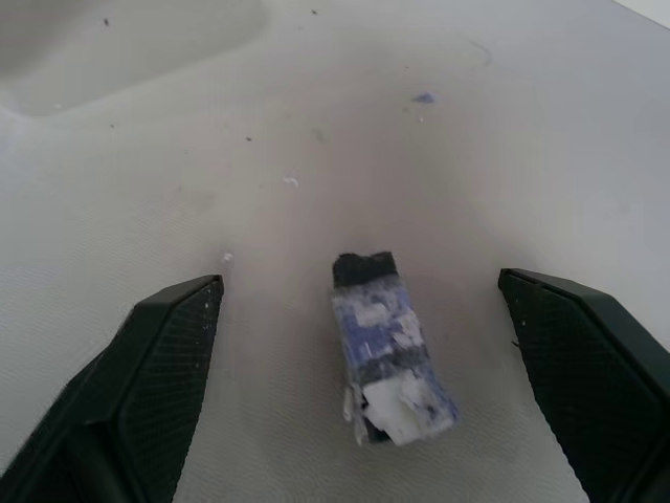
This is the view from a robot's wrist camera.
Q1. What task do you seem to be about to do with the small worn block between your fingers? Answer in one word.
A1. Grasping

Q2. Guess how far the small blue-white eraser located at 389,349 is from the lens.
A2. ~8.4 cm

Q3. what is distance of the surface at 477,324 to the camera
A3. ~10.0 cm

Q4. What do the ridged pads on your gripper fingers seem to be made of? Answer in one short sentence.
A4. They seem to be made of black rubber or a similar soft plastic.

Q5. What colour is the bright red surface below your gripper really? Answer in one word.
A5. White

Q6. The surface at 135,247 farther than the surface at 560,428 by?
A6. ~3.3 cm

